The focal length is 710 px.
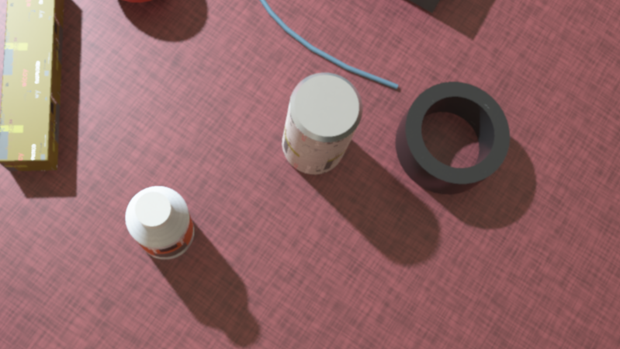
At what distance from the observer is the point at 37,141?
2.232 ft

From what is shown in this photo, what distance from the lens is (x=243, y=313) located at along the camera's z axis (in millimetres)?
695

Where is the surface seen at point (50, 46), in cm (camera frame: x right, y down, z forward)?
(-25.9, -12.8, 70.6)

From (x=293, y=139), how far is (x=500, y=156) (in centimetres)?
21.5

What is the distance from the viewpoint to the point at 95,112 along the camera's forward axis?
73.2 cm

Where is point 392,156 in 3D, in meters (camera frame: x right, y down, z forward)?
(0.088, -0.019, 0.751)

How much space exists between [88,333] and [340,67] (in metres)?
0.376

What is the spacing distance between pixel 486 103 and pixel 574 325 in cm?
24.5

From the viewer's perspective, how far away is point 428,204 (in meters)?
0.741

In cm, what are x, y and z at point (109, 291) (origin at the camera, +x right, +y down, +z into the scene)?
(-19.6, 11.4, 68.8)

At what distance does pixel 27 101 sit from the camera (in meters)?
0.689

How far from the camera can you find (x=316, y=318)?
2.300 feet

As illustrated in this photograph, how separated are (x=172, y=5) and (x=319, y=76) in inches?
9.03

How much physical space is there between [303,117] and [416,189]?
18.2cm

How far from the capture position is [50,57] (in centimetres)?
70.3

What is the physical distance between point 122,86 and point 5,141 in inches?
5.09

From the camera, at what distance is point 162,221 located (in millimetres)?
596

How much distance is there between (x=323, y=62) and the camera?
0.770 meters
